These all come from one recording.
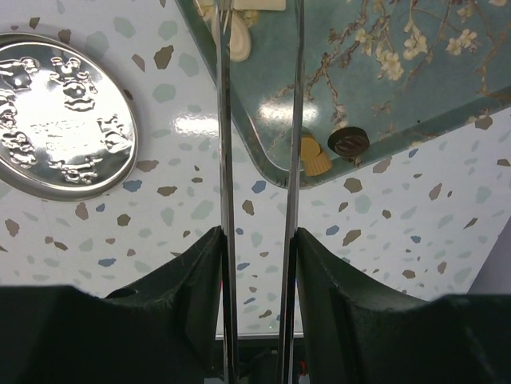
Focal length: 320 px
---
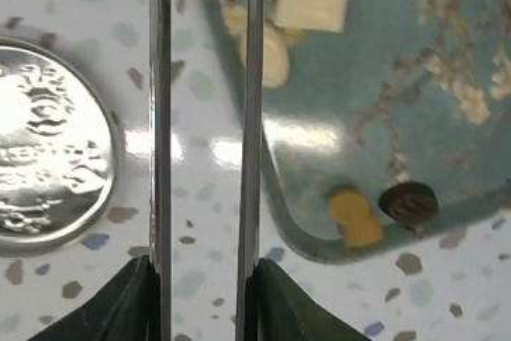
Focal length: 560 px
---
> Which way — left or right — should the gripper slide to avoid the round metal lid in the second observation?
right
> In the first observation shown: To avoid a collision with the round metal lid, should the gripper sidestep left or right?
right
